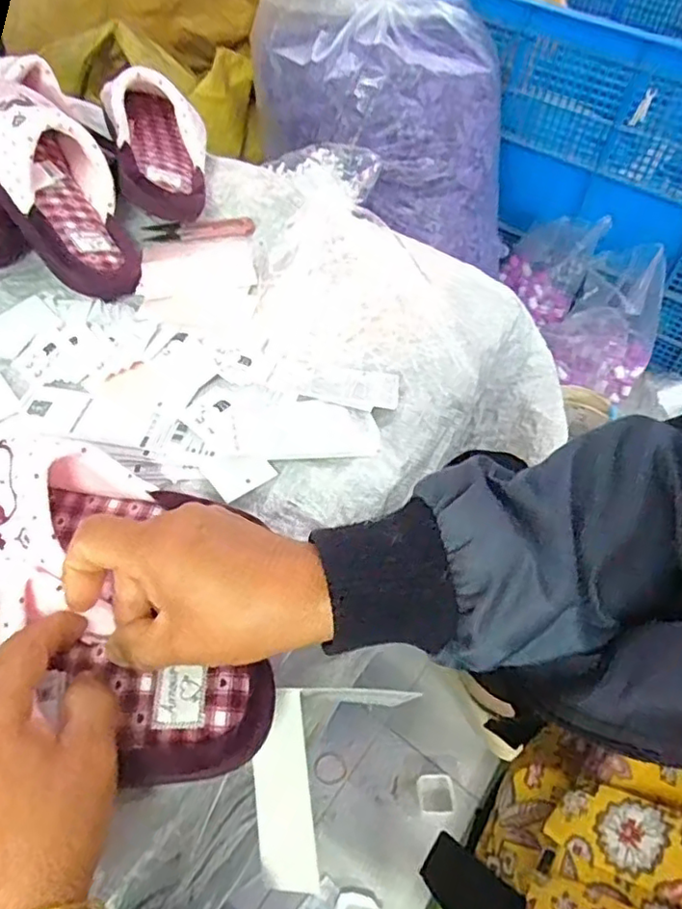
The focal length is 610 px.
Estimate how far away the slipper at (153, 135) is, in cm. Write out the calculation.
Opposite edges: (142, 66), (177, 222)
Actual size across the line of sight ≈ 15.2 cm
Size in pixels = √((177 - 142)² + (222 - 66)²) = 160 px
Depth = focal length · actual size / size in pixels = 610 · 15.2 / 160 = 58.0 cm
